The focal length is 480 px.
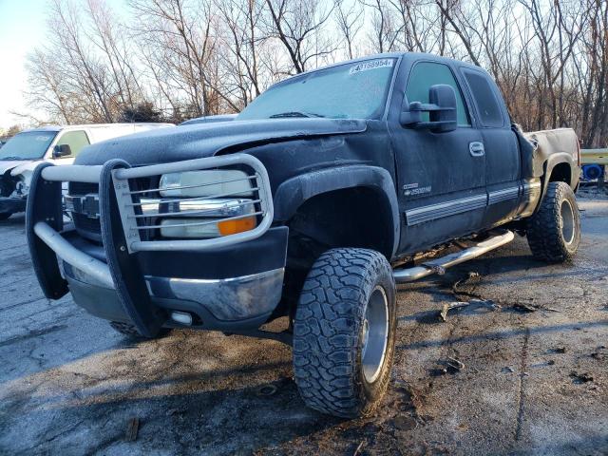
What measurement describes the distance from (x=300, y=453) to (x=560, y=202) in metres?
3.90

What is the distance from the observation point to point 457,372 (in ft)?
9.08

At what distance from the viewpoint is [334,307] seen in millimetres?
2197

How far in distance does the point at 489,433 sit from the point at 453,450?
0.73ft

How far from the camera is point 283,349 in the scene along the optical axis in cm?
329

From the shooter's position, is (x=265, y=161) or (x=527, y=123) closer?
(x=265, y=161)

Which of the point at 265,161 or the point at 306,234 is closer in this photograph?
the point at 265,161

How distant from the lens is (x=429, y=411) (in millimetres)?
2393

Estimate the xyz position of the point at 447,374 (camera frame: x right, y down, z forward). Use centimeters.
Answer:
(83, 84, 276)

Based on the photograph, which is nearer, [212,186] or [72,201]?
[212,186]

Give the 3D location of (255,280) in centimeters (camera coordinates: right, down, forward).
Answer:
(-20, 22, 201)

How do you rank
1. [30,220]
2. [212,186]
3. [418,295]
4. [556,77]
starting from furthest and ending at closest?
[556,77] → [418,295] → [30,220] → [212,186]

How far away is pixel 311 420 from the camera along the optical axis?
240 centimetres

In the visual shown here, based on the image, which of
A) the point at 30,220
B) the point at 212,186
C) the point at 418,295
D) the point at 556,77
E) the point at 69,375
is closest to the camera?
the point at 212,186

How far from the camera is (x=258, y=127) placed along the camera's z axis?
2.47 metres

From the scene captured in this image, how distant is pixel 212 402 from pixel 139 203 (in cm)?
126

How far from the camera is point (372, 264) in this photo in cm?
240

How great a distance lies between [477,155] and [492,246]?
852 millimetres

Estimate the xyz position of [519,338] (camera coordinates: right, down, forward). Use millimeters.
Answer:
(1420, 730, 3166)

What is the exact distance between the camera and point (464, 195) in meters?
3.58

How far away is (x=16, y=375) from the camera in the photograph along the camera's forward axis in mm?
3098

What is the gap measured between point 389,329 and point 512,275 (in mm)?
2450

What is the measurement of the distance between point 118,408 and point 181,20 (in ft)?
61.2
